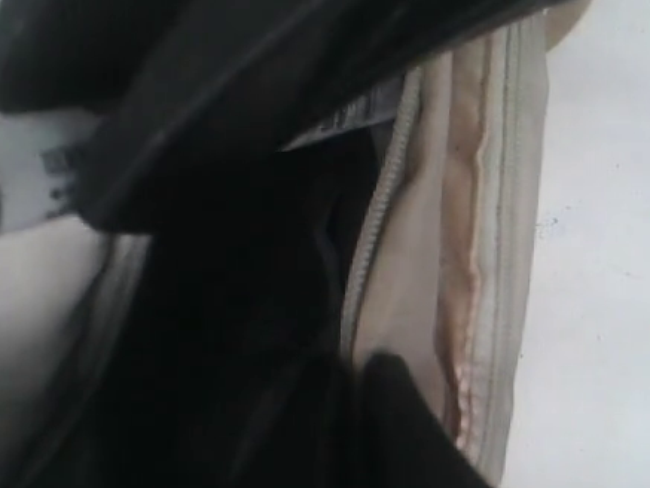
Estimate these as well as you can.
Operator: How far is the spot at pixel (x=384, y=399) from me, looking through this camera?
Robot: approx. 3.9 in
Operator: If I'm looking through this camera, how far away is the spot at pixel (x=582, y=8)?
Robot: approx. 11.9 in
Operator: In this picture, how far from the camera is the spot at pixel (x=573, y=479)?
Robot: approx. 9.3 in
